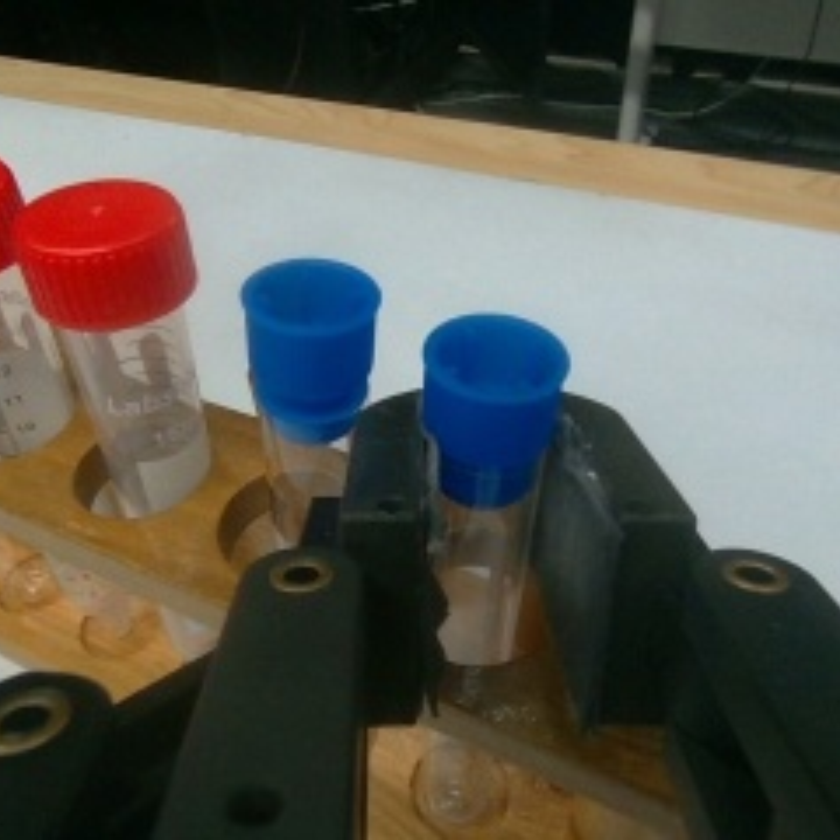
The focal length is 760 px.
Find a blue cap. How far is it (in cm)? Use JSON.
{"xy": [309, 299], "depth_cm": 7.9}
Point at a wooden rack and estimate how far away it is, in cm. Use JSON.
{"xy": [159, 551], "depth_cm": 11.3}
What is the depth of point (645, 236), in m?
0.32
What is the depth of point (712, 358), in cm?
26.5
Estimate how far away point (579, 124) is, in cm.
182.7
